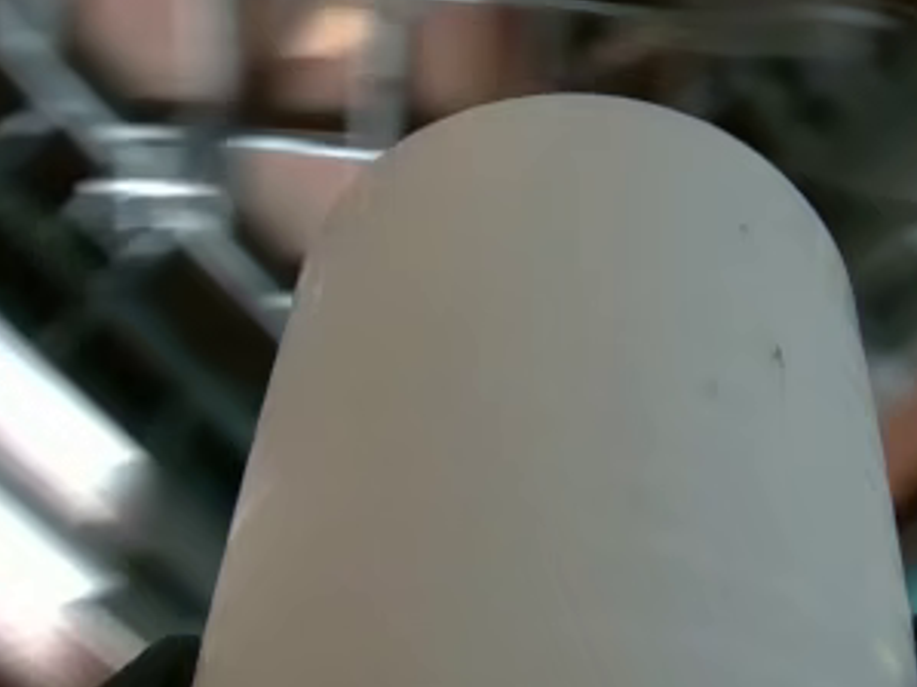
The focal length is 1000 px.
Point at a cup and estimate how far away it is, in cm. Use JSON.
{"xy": [568, 486], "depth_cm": 7.4}
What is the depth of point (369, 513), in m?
0.075
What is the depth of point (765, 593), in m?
0.073
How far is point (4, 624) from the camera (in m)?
0.271
